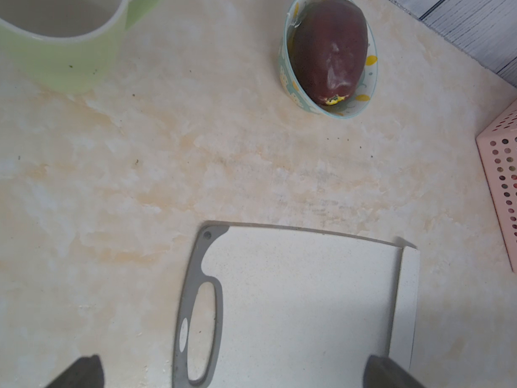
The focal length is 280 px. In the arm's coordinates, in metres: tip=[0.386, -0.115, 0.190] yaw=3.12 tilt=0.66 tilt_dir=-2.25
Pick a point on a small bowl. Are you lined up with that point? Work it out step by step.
Small bowl: pixel (286, 69)
Going straight down, the gripper lands at: (138, 267)
Gap right in the image ~ 0.123 m
Gap up in the image ~ 0.172 m
Image right, in the arm's axes = (cos(yaw), sin(yaw)) = (cos(3.12), sin(3.12)) = (-1.000, 0.022)
Image up, in the arm's axes = (-sin(yaw), cos(yaw)) = (-0.022, -1.000)
Move = gap right * image right + gap up * image up = 0.123 * (-1.000, 0.022) + 0.172 * (-0.022, -1.000) = (-0.127, -0.169) m
Target = tip + move = (0.386, -0.115) + (-0.127, -0.169) = (0.259, -0.284) m
Distance to move = sqrt((-0.127)**2 + (-0.169)**2) = 0.211 m
Lined up (within 0.02 m)? 0.211 >= 0.02, so no
